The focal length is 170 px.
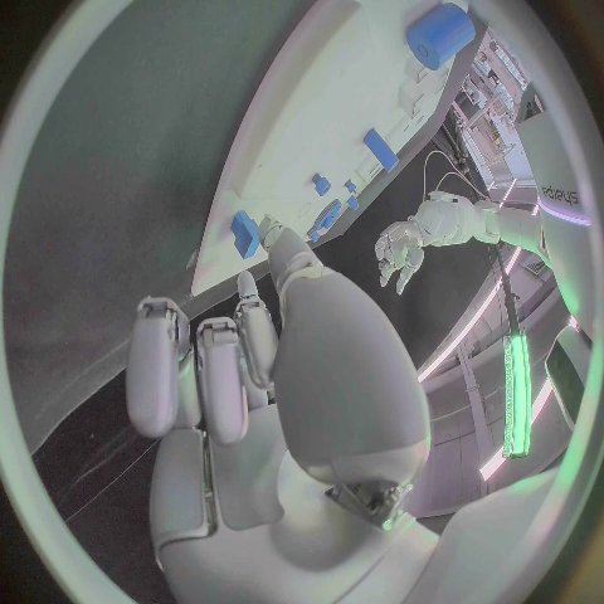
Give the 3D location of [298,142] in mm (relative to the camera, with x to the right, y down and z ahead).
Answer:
(1, -79, 88)

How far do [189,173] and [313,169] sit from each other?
0.328 feet

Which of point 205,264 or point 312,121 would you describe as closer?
point 312,121

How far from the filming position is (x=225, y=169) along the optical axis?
86 mm

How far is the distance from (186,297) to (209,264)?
0.161 ft

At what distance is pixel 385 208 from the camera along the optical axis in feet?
2.375

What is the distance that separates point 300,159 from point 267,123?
0.041m

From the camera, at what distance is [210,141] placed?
2.60 inches

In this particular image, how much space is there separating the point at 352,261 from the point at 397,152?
72.5 cm

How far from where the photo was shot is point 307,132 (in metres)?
0.085

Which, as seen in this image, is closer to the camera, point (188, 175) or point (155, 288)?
point (188, 175)

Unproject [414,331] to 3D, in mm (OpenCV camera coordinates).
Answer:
(872, 180, 1069)

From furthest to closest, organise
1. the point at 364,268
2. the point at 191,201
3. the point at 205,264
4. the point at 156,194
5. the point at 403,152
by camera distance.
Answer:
the point at 364,268 > the point at 403,152 > the point at 205,264 > the point at 191,201 > the point at 156,194

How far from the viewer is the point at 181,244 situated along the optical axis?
0.106 meters

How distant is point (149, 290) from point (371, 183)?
488mm

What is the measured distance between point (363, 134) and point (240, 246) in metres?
0.142

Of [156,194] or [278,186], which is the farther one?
[278,186]

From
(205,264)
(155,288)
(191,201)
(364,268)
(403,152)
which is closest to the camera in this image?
(191,201)

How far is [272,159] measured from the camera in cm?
8.6

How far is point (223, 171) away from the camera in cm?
8.7

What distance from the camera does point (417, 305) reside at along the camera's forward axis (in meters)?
1.019

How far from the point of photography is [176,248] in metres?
0.104

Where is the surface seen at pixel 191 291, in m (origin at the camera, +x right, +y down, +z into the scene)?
(-0.113, -0.009, 0.162)
